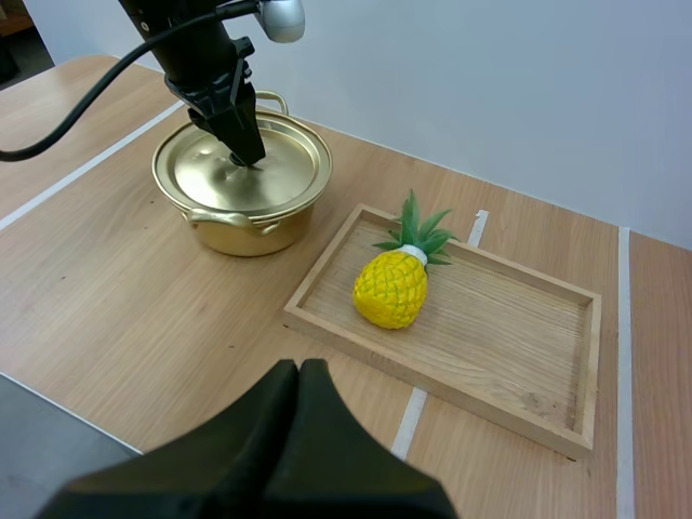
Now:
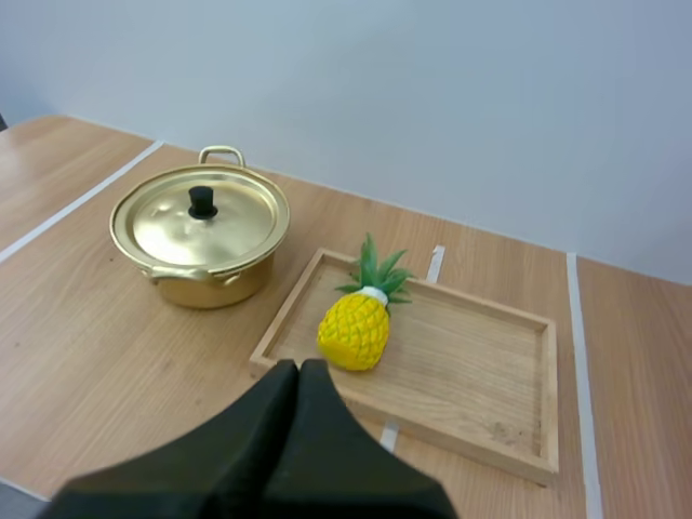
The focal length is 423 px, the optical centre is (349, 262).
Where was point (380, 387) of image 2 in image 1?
[412, 347]
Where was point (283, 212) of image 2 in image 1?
[325, 163]
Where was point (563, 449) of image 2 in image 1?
[598, 426]
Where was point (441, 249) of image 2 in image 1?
[485, 213]
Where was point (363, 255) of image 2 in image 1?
[405, 212]
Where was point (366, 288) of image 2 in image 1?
[405, 246]
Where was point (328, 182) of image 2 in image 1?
[371, 136]
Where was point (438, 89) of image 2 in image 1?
[499, 38]
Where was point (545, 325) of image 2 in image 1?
[590, 300]
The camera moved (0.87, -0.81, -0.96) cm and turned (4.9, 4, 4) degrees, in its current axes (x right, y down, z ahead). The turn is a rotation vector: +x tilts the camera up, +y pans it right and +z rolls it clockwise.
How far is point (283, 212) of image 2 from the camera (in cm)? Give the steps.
Match in image 1: (325, 163)
Lens distortion: small
Without the rotation = (325, 163) rotated by (-4.9, -4, -4) degrees = (290, 203)
Disparity in y = 203 - 212 = -9 px, too small to triangulate
Depth by eye ≈ 43.5 cm
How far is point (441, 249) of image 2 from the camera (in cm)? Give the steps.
Match in image 1: (485, 213)
Lens distortion: small
Without the rotation = (485, 213) rotated by (-4.9, -4, -4) degrees = (450, 242)
Disparity in x = 450 - 441 = 9 px, too small to triangulate
Depth by eye ≈ 52.8 cm
